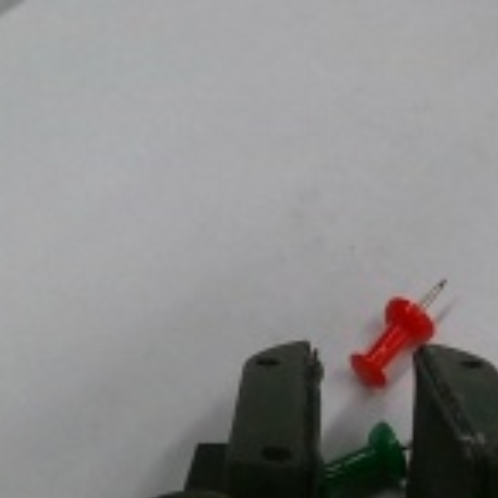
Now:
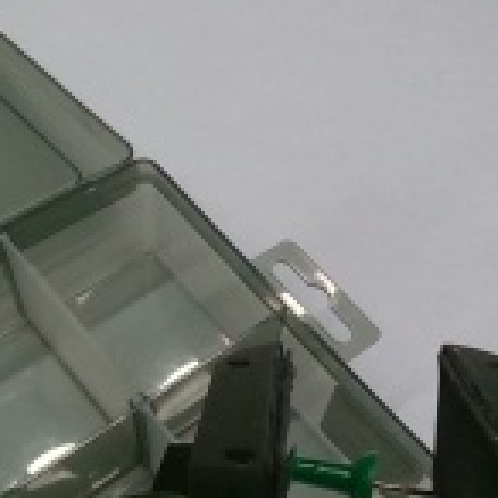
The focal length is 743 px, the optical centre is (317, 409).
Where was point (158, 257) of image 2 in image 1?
out of view
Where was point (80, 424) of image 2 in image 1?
out of view
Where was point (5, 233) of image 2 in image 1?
out of view
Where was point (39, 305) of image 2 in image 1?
out of view
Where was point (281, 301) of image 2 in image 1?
out of view
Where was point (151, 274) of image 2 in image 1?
out of view
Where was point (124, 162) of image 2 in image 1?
out of view
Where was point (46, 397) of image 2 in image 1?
out of view
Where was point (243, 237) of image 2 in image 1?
out of view
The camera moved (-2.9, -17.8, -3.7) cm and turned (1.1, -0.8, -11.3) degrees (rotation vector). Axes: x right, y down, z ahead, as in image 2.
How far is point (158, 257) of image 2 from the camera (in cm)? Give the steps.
In image 1: out of view, so can't triangulate
Depth: about 24.8 cm
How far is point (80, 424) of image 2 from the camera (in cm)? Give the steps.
In image 1: out of view, so can't triangulate
Depth: about 22.0 cm
